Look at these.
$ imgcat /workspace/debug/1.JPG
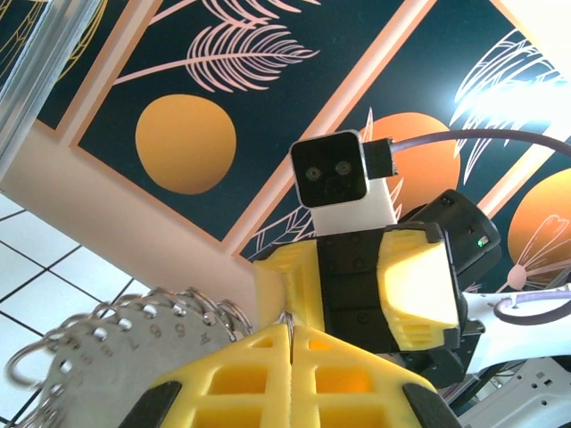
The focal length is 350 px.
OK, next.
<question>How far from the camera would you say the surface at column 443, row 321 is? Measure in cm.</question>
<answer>12.9 centimeters</answer>
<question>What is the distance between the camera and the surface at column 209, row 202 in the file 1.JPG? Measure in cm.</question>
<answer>66.3 centimeters</answer>
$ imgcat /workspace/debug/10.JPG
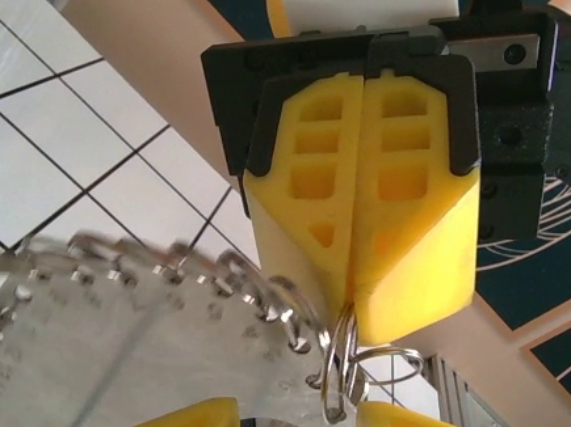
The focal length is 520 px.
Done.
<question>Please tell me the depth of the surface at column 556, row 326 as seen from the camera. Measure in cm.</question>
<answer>73.5 centimeters</answer>
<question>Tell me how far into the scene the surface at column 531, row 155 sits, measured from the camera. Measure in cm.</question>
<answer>15.8 centimeters</answer>
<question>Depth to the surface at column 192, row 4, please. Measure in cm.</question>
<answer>62.4 centimeters</answer>
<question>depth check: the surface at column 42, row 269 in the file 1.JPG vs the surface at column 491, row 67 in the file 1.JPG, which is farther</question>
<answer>the surface at column 491, row 67 in the file 1.JPG</answer>
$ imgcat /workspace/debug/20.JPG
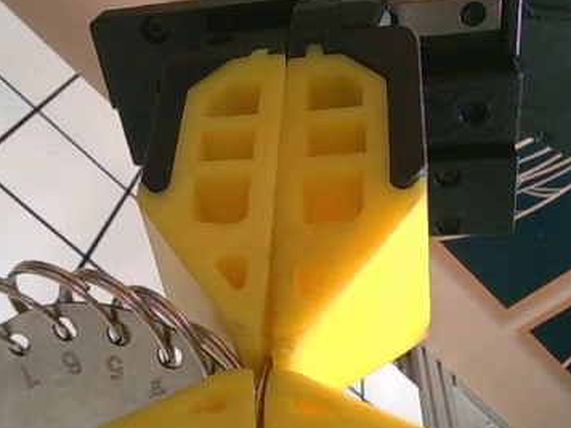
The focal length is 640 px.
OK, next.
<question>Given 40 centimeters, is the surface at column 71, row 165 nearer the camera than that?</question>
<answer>no</answer>
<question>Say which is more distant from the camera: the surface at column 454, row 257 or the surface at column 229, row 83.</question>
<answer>the surface at column 454, row 257</answer>
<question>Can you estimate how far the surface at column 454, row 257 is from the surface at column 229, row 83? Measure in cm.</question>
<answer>66.7 centimeters</answer>
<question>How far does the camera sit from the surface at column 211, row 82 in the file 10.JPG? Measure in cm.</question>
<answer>16.3 centimeters</answer>
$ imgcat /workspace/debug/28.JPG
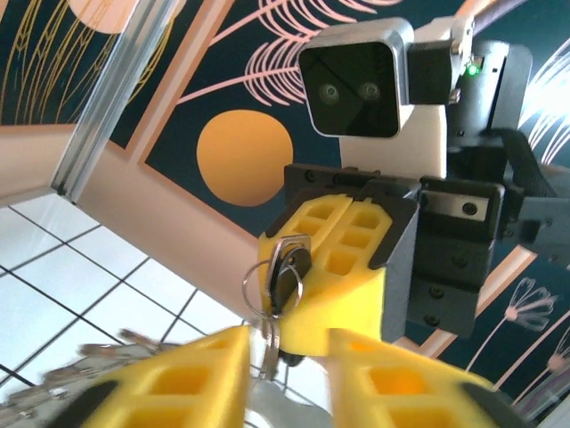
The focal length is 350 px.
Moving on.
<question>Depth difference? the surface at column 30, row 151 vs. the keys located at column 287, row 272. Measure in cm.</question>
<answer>43.2 centimeters</answer>
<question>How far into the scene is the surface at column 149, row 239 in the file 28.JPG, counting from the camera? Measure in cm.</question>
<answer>68.8 centimeters</answer>
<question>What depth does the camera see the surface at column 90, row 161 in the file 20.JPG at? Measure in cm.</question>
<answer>51.8 centimeters</answer>
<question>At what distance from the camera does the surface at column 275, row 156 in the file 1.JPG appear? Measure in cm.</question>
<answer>64.0 centimeters</answer>
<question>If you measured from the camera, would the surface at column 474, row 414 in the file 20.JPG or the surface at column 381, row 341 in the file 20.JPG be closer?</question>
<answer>the surface at column 381, row 341 in the file 20.JPG</answer>
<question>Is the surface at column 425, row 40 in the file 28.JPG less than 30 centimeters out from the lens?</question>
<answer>yes</answer>
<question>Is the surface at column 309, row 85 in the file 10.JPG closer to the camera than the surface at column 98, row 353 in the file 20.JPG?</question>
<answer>no</answer>
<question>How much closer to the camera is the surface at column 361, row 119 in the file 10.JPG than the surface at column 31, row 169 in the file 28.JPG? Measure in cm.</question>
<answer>45.2 centimeters</answer>
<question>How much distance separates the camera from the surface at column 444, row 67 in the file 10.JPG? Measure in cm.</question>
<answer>12.8 centimeters</answer>
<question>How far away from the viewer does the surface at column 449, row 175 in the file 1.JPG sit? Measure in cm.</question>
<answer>66.0 centimeters</answer>
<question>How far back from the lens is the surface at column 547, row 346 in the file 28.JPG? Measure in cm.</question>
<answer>69.5 centimeters</answer>
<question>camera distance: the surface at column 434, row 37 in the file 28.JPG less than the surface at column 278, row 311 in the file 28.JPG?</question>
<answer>no</answer>
